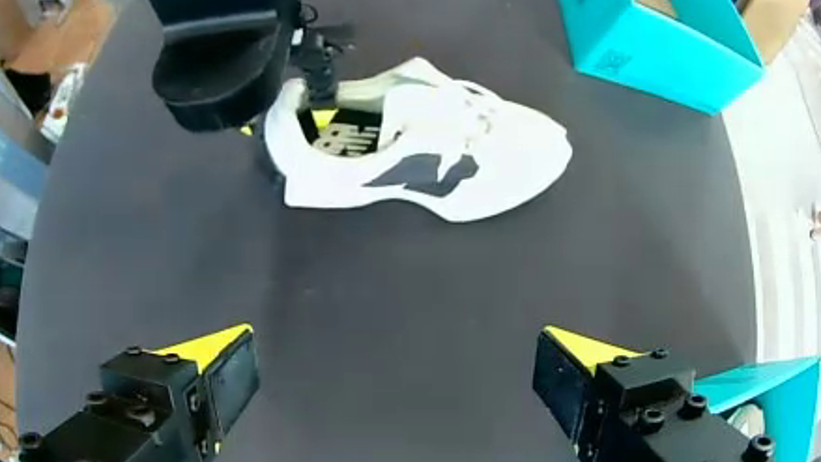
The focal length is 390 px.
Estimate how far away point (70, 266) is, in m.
0.304
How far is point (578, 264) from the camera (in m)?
0.380
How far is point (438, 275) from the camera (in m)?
0.359
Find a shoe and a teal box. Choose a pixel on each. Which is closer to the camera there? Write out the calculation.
Shoe: pixel (423, 137), depth ≈ 28.9 cm
Teal box: pixel (694, 58), depth ≈ 39.5 cm
Compare the depths: 28.9 < 39.5
Answer: shoe
